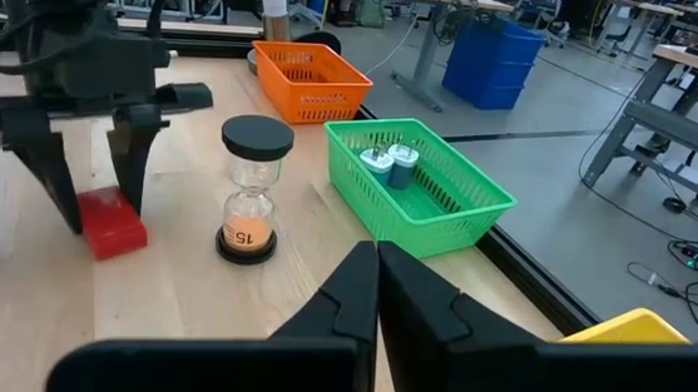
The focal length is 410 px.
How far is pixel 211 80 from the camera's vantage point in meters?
0.575

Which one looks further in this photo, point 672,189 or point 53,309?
point 672,189

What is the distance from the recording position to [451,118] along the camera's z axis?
3151 millimetres

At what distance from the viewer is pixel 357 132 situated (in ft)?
1.348

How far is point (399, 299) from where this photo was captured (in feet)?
0.261

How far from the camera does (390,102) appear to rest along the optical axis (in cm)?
317.8

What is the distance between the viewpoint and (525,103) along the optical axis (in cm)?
377.3

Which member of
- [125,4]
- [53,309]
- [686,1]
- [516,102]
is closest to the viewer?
[53,309]

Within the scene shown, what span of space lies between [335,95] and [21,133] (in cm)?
33.1

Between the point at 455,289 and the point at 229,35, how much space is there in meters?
0.720

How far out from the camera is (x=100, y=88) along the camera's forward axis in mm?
226

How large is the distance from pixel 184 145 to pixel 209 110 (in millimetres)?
95

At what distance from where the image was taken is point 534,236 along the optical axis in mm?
2096

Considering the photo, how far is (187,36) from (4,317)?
543 millimetres

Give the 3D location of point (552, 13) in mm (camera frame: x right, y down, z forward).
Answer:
(2672, -2416, 5351)

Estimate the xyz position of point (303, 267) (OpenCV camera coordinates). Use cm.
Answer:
(-3.5, 5.5, 31.4)

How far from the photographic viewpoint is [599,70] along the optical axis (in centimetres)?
505.0

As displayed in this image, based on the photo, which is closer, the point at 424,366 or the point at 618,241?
the point at 424,366

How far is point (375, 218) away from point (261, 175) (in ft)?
0.368

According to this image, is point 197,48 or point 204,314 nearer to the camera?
point 204,314

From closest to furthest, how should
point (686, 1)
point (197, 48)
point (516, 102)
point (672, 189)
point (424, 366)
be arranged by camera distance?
point (424, 366), point (197, 48), point (672, 189), point (516, 102), point (686, 1)

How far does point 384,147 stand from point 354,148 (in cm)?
3.2

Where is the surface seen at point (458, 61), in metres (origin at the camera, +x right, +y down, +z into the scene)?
(0.942, -1.165, 3.518)
